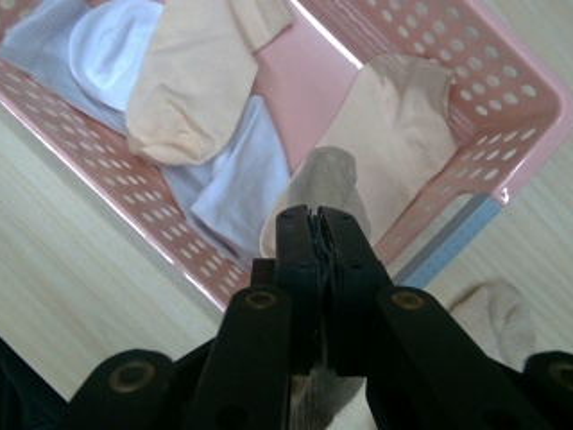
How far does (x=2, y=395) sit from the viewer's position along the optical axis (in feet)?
1.013

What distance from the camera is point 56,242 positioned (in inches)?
11.40

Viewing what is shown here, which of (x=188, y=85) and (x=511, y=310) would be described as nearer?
(x=188, y=85)

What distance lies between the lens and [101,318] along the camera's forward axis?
11.59 inches

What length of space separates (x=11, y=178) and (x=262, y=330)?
0.997 ft

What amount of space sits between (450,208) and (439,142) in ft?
0.207

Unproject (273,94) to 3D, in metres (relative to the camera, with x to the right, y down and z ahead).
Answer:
(-0.010, -0.087, 0.281)

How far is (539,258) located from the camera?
0.960ft

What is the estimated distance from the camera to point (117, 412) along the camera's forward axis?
0.049 meters

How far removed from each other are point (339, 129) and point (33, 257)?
0.248 m

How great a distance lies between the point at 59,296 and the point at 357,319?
288 millimetres

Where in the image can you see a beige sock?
(321,190)

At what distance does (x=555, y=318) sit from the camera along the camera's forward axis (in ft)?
0.972

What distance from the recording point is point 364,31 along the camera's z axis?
0.276 meters

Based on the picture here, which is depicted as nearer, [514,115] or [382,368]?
[382,368]

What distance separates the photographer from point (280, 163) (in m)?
0.277

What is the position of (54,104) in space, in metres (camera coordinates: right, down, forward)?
(-0.150, -0.071, 0.247)

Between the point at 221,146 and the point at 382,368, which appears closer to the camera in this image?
the point at 382,368
